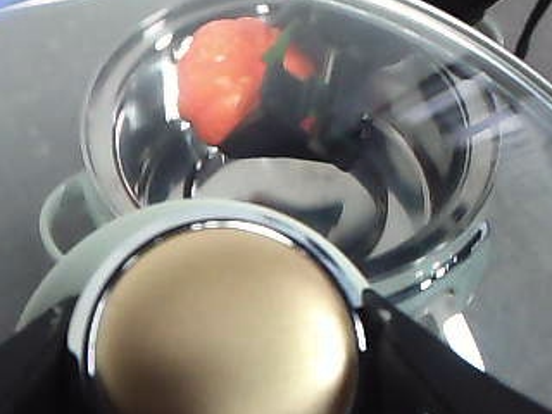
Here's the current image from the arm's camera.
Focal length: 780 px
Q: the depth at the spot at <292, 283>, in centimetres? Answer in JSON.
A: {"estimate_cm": 11.2}
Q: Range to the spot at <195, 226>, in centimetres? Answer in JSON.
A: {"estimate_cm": 11.7}
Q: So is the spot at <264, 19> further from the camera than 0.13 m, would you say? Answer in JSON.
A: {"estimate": true}
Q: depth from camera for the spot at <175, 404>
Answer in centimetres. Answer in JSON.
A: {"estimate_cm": 10.3}
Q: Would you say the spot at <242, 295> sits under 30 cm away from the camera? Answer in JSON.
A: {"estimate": true}
